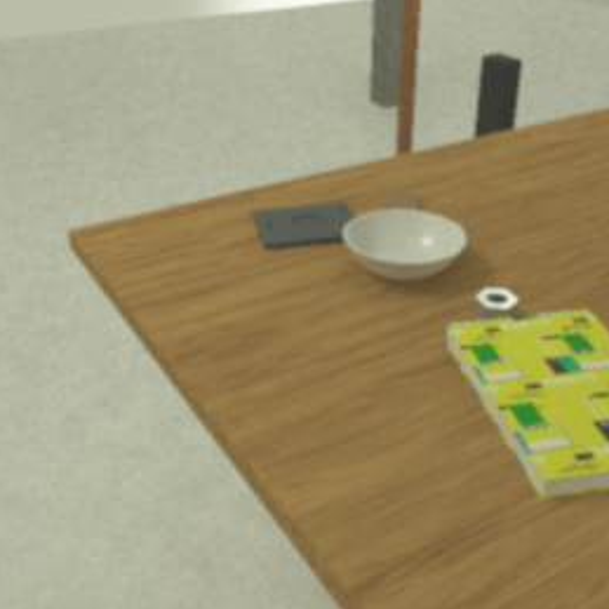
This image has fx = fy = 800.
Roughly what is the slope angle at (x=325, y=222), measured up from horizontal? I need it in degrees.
3°
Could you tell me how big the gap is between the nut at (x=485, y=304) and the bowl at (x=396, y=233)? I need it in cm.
5.3cm
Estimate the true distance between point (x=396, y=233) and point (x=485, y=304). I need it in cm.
19.3cm
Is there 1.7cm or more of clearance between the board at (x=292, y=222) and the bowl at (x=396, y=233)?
yes
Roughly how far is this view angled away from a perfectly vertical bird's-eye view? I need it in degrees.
59°
